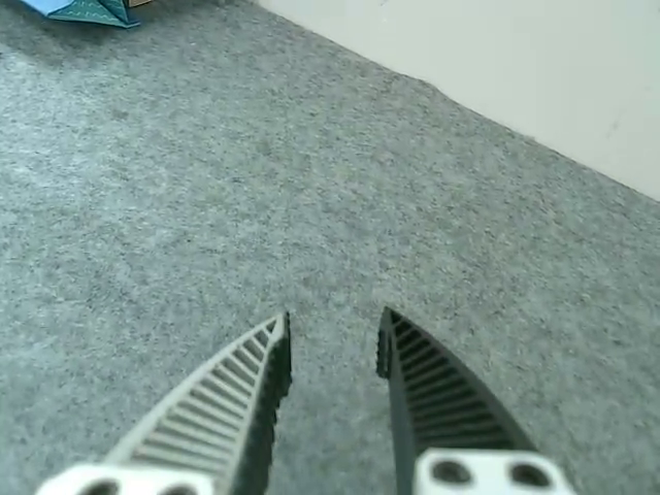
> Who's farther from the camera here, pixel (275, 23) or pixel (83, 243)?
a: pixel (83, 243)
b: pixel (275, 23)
b
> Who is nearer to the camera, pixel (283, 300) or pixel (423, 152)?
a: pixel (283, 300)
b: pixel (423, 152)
a
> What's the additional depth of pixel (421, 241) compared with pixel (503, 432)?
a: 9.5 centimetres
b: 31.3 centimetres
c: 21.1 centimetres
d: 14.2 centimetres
c
